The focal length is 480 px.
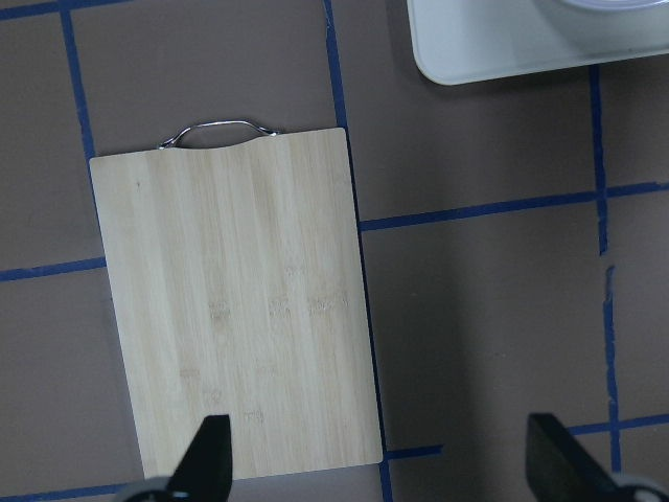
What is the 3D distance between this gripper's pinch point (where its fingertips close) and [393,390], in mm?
345

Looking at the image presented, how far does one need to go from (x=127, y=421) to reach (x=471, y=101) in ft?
1.534

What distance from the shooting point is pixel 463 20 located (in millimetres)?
444

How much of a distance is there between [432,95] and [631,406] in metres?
0.371

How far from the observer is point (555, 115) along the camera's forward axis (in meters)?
0.455

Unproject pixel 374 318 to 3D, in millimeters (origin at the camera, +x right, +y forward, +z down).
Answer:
(37, 483, 65)

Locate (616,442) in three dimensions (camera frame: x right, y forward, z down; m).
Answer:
(0.287, 0.498, 0.196)

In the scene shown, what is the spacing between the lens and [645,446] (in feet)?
1.633

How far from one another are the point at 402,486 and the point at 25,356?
1.342 feet

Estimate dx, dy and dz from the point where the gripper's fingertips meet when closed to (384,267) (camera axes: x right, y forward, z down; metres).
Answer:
(0.034, 0.316, -0.044)

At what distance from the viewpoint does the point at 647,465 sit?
501 millimetres

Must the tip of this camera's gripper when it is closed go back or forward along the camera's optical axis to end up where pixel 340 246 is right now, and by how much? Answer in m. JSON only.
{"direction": "forward", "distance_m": 0.309}

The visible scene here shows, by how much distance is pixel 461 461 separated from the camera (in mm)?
502

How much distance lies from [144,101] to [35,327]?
251 mm

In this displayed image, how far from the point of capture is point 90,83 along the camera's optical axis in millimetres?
455

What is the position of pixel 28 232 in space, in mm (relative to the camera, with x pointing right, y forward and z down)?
(-302, 473, -20)

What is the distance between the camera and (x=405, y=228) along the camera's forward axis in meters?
0.472

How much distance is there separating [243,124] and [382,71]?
0.140 metres

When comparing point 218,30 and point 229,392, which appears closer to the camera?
point 218,30

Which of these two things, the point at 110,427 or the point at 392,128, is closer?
the point at 392,128

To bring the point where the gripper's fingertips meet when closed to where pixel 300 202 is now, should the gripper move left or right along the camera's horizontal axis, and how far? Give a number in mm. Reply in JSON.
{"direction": "left", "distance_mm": 48}

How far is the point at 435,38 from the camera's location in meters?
0.446

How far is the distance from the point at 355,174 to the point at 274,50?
13.7 cm

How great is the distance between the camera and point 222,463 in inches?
5.35
